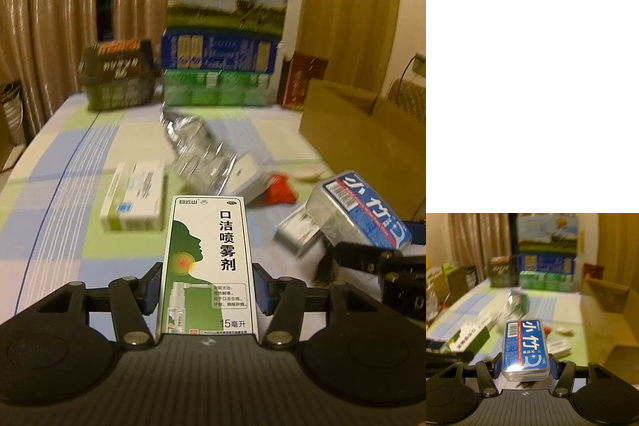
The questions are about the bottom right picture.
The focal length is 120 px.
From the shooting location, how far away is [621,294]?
1.254 feet

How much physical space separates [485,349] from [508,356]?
0.702 ft

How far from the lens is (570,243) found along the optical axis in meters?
0.441

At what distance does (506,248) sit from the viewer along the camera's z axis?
135.8cm

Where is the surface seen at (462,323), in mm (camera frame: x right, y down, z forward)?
(-257, 10, 401)

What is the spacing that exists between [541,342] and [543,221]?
0.527 m

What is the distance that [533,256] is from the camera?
516 millimetres

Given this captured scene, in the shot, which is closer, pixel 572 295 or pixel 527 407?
pixel 527 407

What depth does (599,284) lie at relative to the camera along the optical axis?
38.7 centimetres

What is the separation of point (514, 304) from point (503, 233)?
1.365 metres

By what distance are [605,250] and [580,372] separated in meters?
0.786

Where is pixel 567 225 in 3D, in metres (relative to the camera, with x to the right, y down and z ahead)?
(0.152, -0.399, 0.390)

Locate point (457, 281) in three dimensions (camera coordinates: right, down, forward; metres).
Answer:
(-0.807, -0.429, 1.105)

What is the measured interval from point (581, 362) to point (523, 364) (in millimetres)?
208

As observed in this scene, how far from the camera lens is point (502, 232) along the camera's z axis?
4.077 feet

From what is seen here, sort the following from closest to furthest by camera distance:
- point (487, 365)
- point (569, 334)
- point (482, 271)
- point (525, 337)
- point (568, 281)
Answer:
point (487, 365)
point (525, 337)
point (569, 334)
point (568, 281)
point (482, 271)

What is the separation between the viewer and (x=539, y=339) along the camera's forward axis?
13.0 cm

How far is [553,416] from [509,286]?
66.0cm

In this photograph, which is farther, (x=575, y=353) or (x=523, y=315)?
(x=523, y=315)

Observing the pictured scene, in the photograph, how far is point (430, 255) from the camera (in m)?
1.116

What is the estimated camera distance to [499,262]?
1.829 feet

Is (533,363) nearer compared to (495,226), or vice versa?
(533,363)

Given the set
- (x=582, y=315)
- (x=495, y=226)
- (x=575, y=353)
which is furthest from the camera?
(x=495, y=226)
